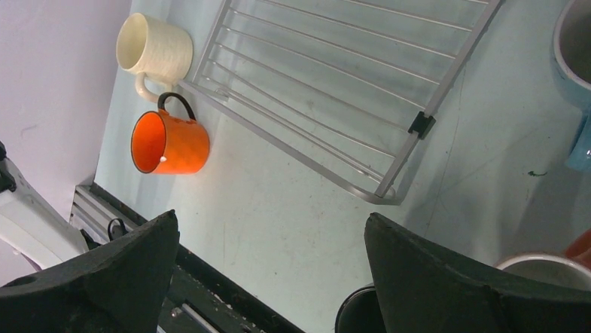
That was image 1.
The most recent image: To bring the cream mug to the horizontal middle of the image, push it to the right.
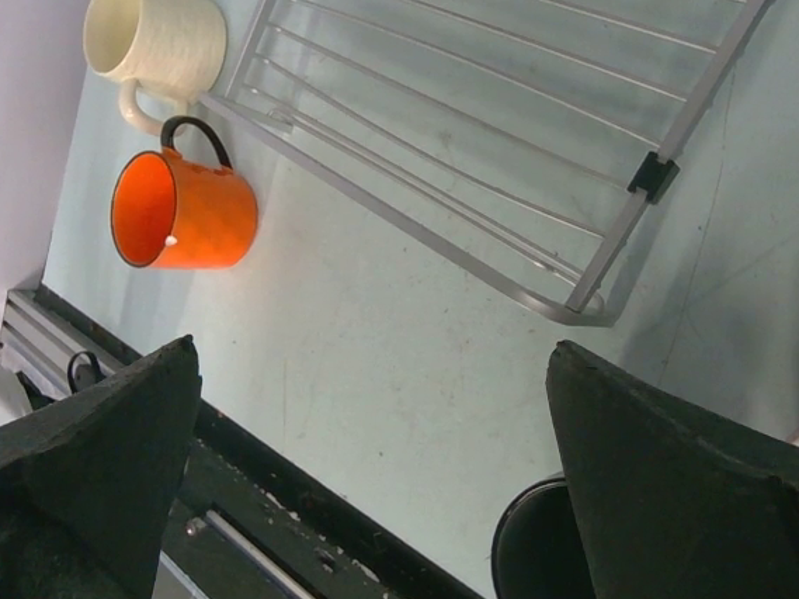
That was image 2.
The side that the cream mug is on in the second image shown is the left.
